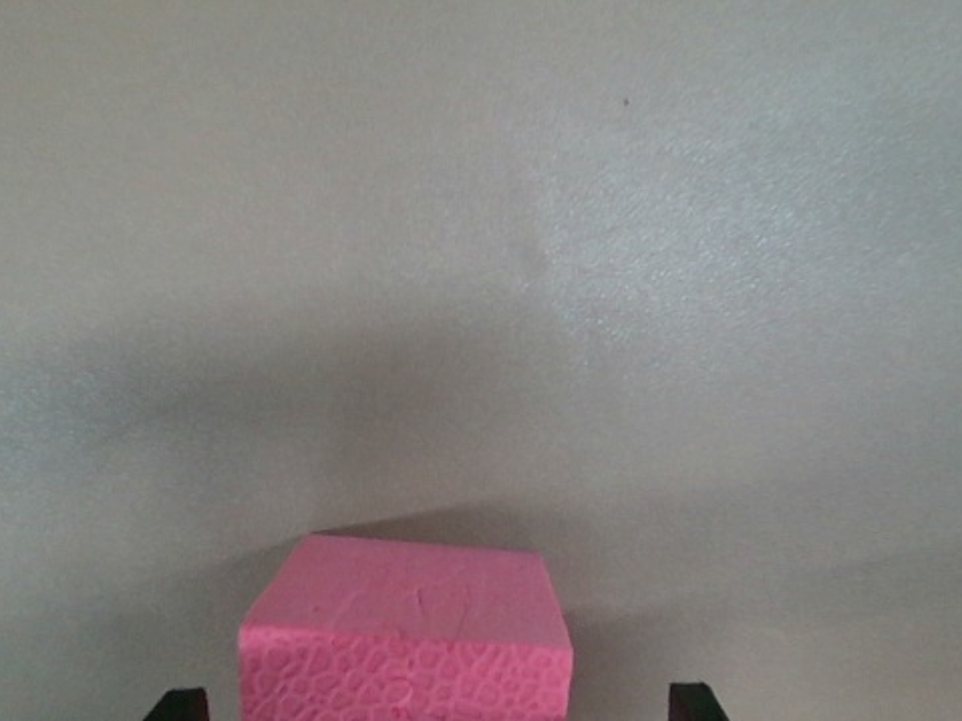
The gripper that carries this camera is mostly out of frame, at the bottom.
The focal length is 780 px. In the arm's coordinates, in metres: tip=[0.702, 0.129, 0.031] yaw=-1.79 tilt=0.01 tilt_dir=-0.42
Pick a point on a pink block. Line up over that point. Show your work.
Pink block: pixel (409, 665)
Going straight down, the gripper lands at: (440, 699)
Gap right in the image ≈ -0.004 m
Gap up in the image ≈ 0.019 m
Image right, in the arm's axes = (cos(yaw), sin(yaw)) = (cos(-1.79), sin(-1.79)) = (-0.217, -0.976)
Image up, in the arm's axes = (-sin(yaw), cos(yaw)) = (0.976, -0.217)
Move = gap right · image right + gap up · image up = -0.004 · (-0.217, -0.976) + 0.019 · (0.976, -0.217) = (0.019, 0.000) m
Goal = tip + move = (0.702, 0.129) + (0.019, 0.000) = (0.721, 0.129) m
Length of the move = √(0.019² + 0.000²) = 0.019 m
Lined up before moving (within 0.02 m)? 0.019 < 0.02, so yes
